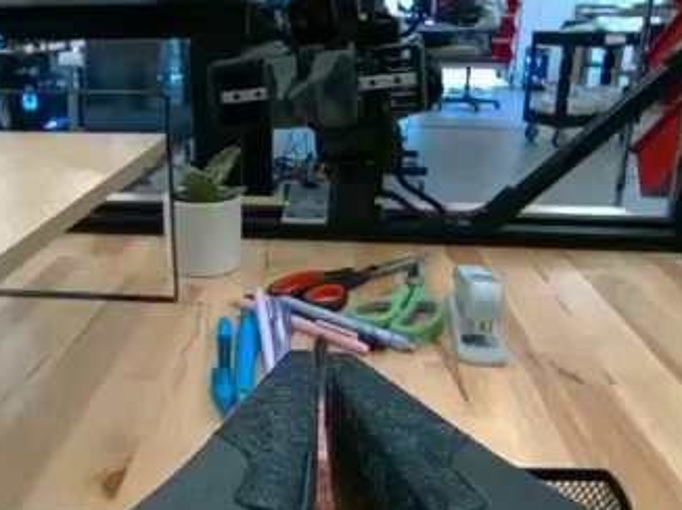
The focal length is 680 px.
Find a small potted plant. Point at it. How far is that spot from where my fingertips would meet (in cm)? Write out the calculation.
Where the fingertips would meet: at (325, 384), depth ≈ 11.0 cm
Small potted plant: at (208, 203), depth ≈ 63.9 cm
Ahead = object depth − fingertip depth = 63.9 − 11.0 = 52.9 cm
Right of the fingertips ≈ -6.2 cm
Down from the fingertips ≈ -7.8 cm
Straight-line distance = √(ahead² + right² + down²) = √(52.9² + (-6.2)² + (-7.8)²) = 53.8 cm
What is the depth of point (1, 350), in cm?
51.7
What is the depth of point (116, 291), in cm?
62.3
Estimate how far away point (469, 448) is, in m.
0.072
